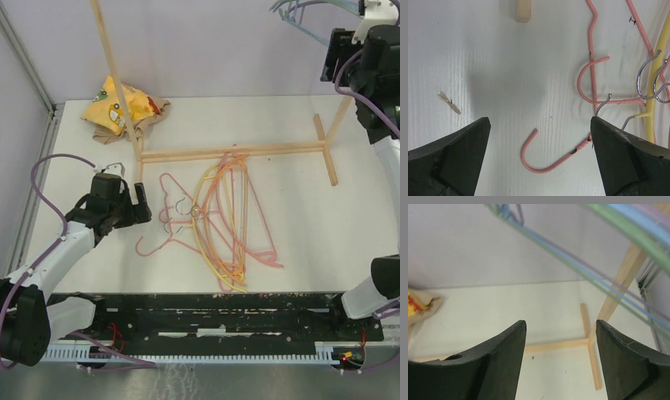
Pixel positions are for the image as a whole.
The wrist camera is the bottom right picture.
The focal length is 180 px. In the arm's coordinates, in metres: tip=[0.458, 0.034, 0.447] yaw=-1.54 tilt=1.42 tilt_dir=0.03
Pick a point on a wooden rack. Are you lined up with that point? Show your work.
Wooden rack: pixel (553, 346)
Spot straight below the gripper: (562, 383)
Gap right in the image ≈ -0.029 m
Gap up in the image ≈ 0.105 m
Image right, in the arm's axes = (cos(yaw), sin(yaw)) = (cos(-1.54), sin(-1.54)) = (0.031, -1.000)
Image up, in the arm's axes = (-sin(yaw), cos(yaw)) = (1.000, 0.031)
Move = gap right × image right + gap up × image up = -0.029 × (0.031, -1.000) + 0.105 × (1.000, 0.031) = (0.104, 0.032) m
New position = tip + move = (0.458, 0.034) + (0.104, 0.032) = (0.562, 0.066) m
Length of the move = √(0.104² + 0.032²) = 0.109 m
Lined up (within 0.02 m)? 0.109 ≥ 0.02, so no
